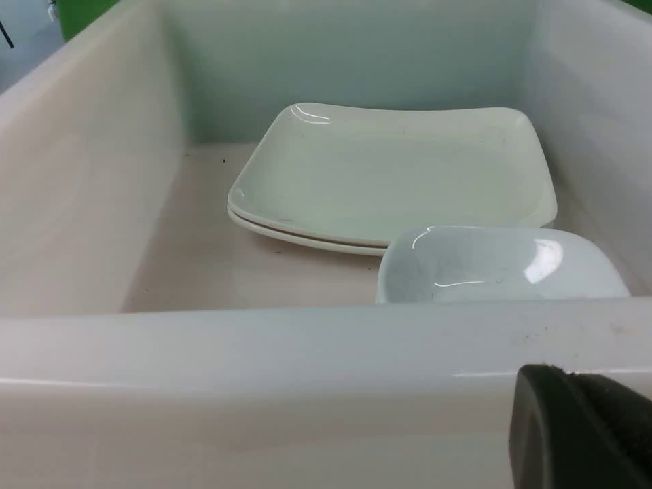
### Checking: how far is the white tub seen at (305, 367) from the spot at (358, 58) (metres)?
~0.489 m

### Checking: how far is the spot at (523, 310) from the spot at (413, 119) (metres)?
~0.424 m

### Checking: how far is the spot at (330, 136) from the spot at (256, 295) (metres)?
~0.205 m

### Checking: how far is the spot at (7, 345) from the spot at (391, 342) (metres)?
~0.098 m

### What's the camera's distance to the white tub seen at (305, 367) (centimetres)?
~14.9 cm

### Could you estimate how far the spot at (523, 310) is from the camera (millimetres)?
~159 mm

